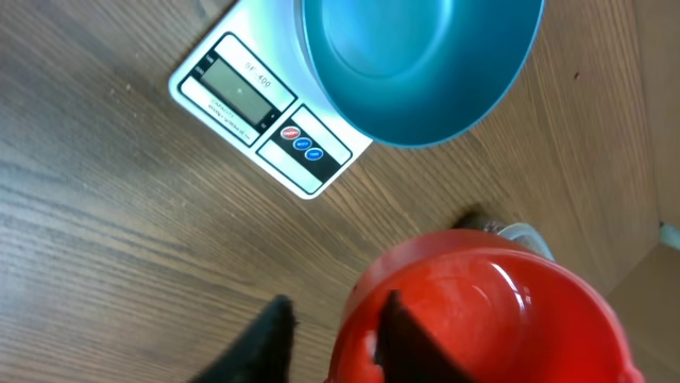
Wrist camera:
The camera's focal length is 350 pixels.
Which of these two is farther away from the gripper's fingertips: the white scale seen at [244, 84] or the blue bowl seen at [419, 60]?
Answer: the blue bowl
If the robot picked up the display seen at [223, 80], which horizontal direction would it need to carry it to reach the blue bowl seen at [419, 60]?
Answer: right
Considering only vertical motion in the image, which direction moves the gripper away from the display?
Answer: down
